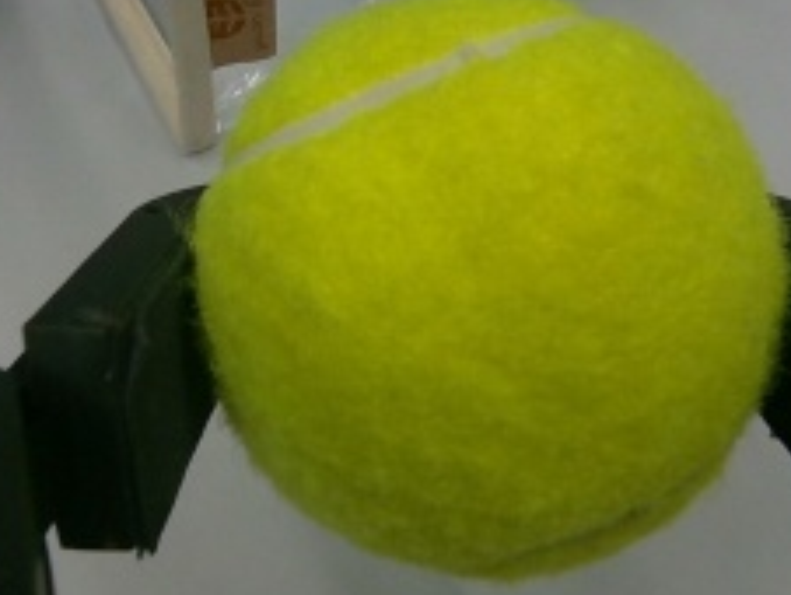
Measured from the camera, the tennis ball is 2.5 inches away.
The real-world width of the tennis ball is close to 2.2 inches.
